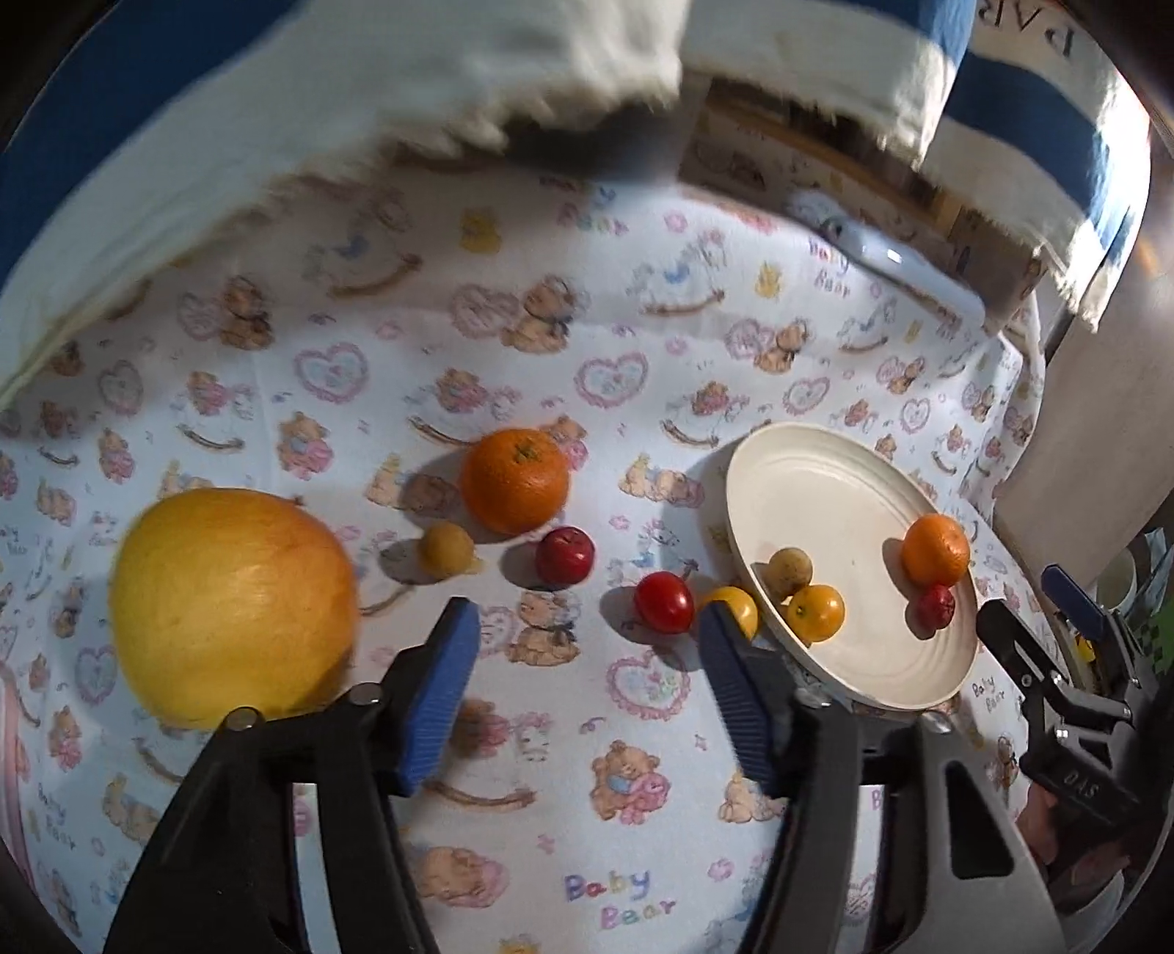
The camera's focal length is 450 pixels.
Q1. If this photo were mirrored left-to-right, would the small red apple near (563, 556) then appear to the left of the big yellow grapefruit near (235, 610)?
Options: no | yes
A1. yes

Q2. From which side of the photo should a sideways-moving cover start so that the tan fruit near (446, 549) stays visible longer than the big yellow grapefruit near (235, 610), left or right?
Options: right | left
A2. left

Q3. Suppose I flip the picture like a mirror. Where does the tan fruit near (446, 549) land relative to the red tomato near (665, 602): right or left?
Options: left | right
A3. right

